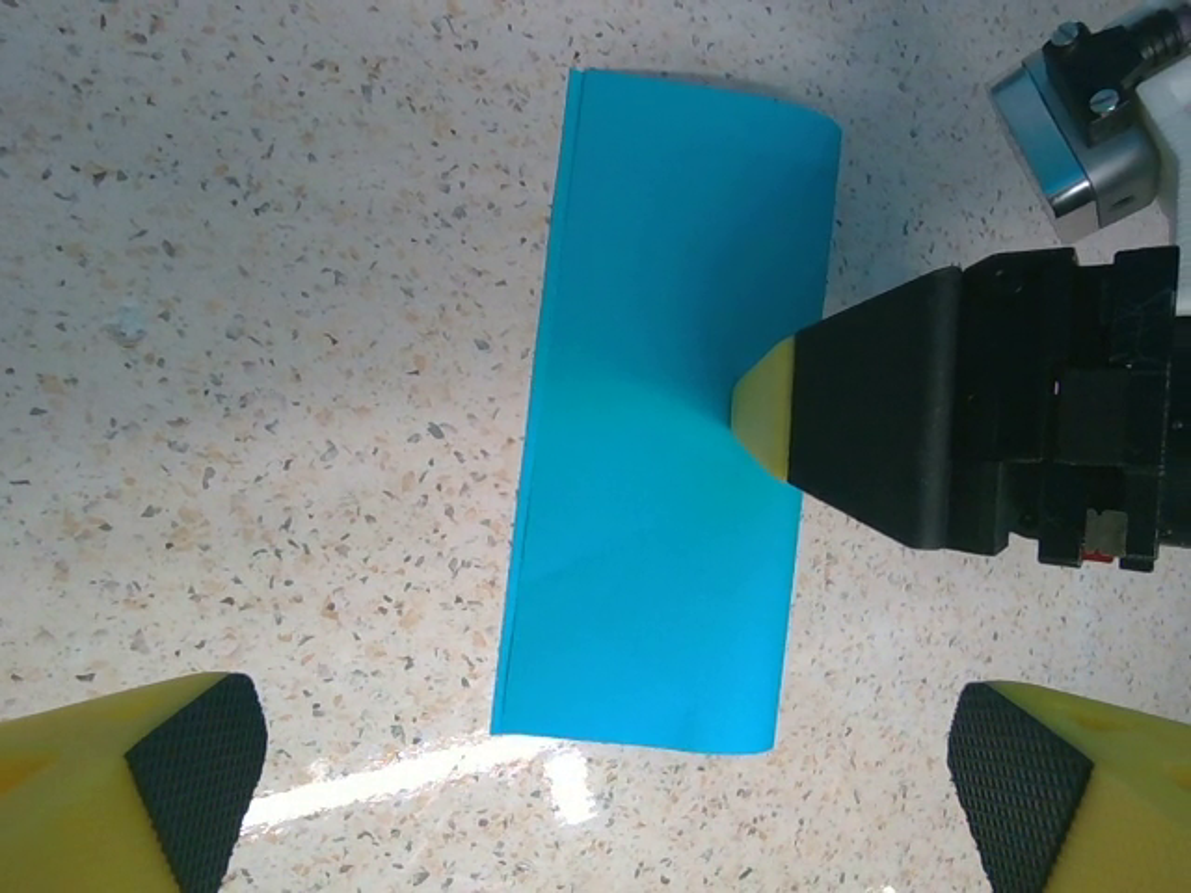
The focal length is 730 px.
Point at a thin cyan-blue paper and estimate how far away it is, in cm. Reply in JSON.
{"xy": [655, 538], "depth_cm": 22.4}
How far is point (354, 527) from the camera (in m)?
0.182
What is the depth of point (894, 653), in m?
0.277
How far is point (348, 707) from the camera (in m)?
0.182
